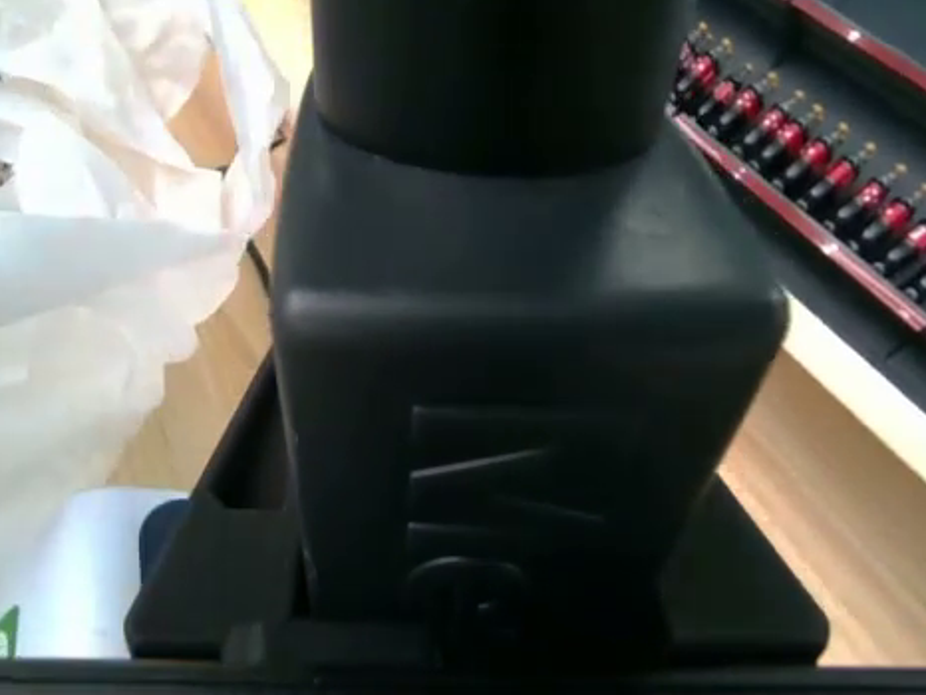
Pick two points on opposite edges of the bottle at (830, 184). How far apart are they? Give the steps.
Real size ≈ 21.9 cm
Edge pixels: (805, 208), (873, 145)
Size in the image = √((873 - 805)² + (208 - 145)²) = 93 px
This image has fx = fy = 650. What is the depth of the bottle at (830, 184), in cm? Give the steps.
Distance from the camera = focal length · real size / size in the image = 650 · 21.9 / 93 = 153.1 cm
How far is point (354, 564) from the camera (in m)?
0.065
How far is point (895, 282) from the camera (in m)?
1.494
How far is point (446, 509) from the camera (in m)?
0.059
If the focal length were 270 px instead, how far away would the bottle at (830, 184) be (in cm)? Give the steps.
Distance from the camera = focal length · real size / size in the image = 270 · 21.9 / 93 = 63.6 cm
